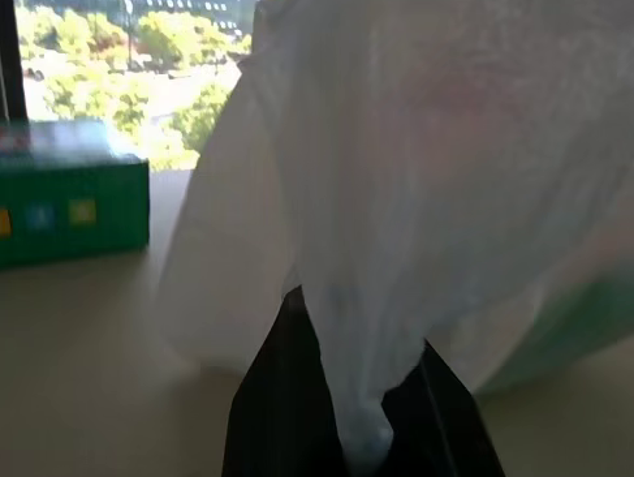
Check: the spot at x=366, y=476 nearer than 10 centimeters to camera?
yes
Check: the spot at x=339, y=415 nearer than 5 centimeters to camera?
no
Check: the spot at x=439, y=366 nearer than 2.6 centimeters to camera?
no
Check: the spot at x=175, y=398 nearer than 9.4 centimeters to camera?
no
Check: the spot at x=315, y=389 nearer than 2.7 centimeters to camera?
no
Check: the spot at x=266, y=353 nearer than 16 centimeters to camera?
yes
